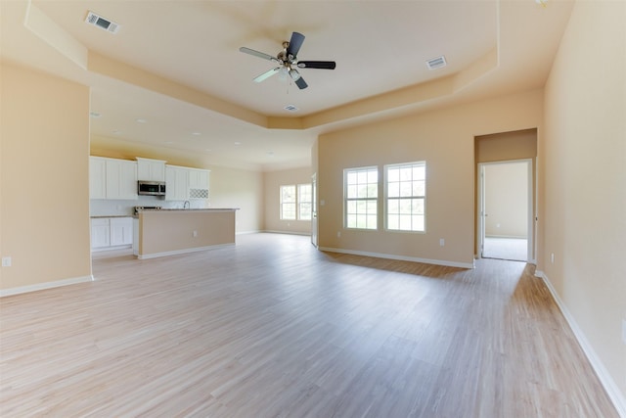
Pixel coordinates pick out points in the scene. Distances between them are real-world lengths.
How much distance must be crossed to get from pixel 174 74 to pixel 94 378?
406cm

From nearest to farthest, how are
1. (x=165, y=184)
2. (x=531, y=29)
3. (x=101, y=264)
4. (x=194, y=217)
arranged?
(x=531, y=29) < (x=101, y=264) < (x=194, y=217) < (x=165, y=184)

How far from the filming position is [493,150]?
201 inches

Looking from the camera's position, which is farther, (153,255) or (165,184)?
(165,184)

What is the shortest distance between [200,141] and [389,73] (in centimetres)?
552

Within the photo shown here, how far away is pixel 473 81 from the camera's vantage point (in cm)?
380

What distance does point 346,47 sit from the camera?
3.37 meters

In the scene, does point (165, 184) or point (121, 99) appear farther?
point (165, 184)

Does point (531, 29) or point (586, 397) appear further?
point (531, 29)

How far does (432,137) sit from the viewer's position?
4.95 metres

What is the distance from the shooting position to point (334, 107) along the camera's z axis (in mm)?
5496

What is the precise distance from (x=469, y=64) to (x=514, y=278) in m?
3.30

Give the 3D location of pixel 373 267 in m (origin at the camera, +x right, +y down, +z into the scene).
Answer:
(1.10, 1.07, 4.69)

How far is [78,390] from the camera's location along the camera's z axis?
1582mm

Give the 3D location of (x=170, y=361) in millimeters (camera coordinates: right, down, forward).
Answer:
(-1037, 1112, 1878)

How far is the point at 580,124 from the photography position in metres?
2.27

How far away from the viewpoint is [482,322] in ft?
8.21

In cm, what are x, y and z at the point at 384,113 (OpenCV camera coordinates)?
(139, -186, 500)

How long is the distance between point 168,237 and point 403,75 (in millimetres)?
5898

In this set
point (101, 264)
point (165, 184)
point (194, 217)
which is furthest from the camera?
point (165, 184)

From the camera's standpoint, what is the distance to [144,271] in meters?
4.47

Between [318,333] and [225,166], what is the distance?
8891 mm

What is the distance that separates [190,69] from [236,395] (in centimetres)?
423
